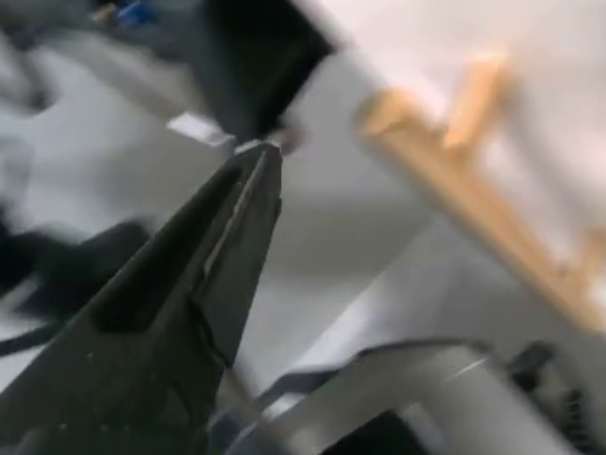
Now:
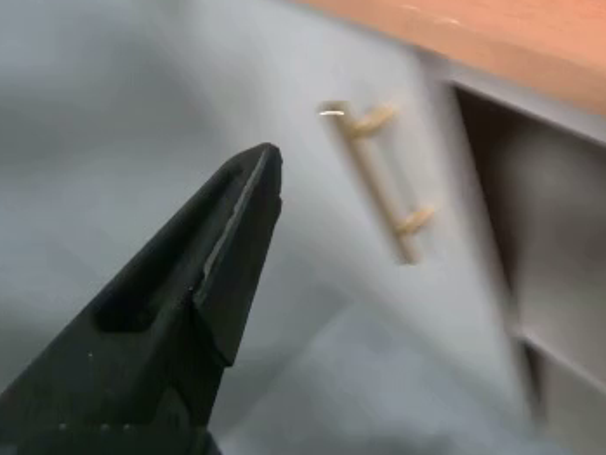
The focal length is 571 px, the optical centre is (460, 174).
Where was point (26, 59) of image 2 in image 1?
out of view
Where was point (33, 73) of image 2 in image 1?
out of view
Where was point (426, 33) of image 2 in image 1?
out of view
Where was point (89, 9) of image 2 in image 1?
out of view
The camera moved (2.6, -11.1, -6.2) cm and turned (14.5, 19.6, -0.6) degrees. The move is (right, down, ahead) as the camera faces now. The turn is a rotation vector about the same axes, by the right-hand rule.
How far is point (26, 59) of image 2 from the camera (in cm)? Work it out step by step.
In image 1: out of view, so can't triangulate
Depth ≈ 49.2 cm
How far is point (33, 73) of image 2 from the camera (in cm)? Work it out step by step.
In image 1: out of view, so can't triangulate
Depth ≈ 50.0 cm
